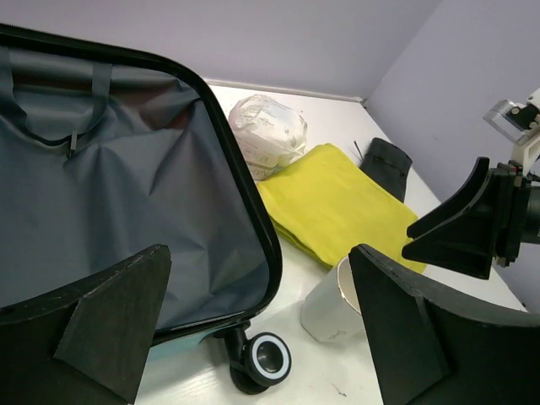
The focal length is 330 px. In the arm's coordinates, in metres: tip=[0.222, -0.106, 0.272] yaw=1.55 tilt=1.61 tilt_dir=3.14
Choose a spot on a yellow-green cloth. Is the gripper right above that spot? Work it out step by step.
Yellow-green cloth: at (323, 202)
Spot straight below the gripper: (160, 383)
Gap right in the picture ≈ 0.212 m
Gap up in the picture ≈ 0.302 m
Picture right, in the arm's axes = (cos(yaw), sin(yaw)) = (cos(1.55), sin(1.55)) = (0.021, 1.000)
Picture up, in the arm's axes = (-sin(yaw), cos(yaw)) = (-1.000, 0.021)
Move = gap right · picture right + gap up · picture up = 0.212 · (0.021, 1.000) + 0.302 · (-1.000, 0.021) = (-0.298, 0.218) m
Goal = tip + move = (0.222, -0.106) + (-0.298, 0.218) = (-0.076, 0.112) m
Distance to move = √((-0.298)² + 0.218²) = 0.369 m
Lined up (within 0.02 m)? 0.369 ≥ 0.02, so no
